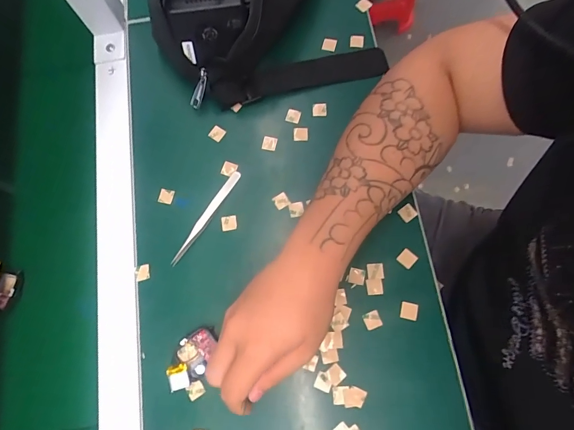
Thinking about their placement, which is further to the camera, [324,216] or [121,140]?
[121,140]

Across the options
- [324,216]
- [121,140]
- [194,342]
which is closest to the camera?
[324,216]

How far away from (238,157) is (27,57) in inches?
13.89

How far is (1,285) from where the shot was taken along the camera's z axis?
0.385 metres

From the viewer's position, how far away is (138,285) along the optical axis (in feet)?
1.236

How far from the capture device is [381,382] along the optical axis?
1.125ft

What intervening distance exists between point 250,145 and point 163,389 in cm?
26.3

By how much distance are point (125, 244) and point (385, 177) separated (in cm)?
27.3

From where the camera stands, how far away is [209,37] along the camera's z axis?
0.386m

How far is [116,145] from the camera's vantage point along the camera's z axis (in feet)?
1.383

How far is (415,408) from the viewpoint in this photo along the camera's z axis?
13.21 inches

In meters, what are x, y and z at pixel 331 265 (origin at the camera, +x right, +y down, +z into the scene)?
(0.037, 0.042, 0.304)

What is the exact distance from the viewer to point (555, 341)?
0.314 meters

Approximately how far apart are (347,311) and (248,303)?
110mm

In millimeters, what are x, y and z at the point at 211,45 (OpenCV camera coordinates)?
(-81, -181, 393)

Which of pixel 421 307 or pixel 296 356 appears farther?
pixel 421 307

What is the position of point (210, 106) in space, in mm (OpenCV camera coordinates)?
(-89, -126, 427)

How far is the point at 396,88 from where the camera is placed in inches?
13.45

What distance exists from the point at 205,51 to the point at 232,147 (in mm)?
105

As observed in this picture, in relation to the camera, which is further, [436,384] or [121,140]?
[121,140]

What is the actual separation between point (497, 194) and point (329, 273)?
1.050 metres

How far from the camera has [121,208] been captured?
1.318 feet

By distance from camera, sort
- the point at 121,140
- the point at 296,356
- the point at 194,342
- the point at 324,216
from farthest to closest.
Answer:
the point at 121,140 > the point at 194,342 > the point at 324,216 > the point at 296,356
